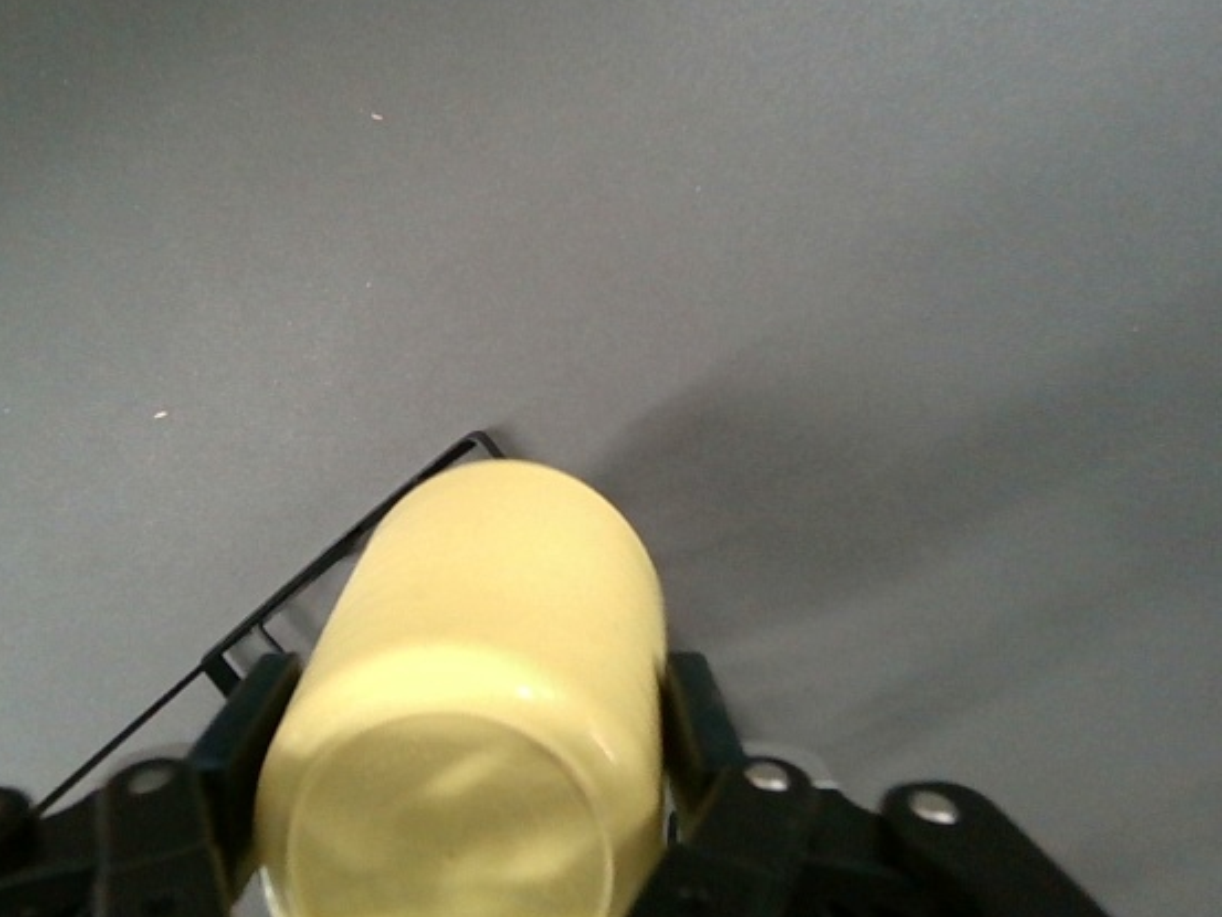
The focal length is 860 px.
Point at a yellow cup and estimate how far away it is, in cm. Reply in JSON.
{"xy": [473, 708], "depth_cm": 11.5}
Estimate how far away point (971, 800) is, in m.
0.101
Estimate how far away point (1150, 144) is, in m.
0.254
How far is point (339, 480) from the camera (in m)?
0.298
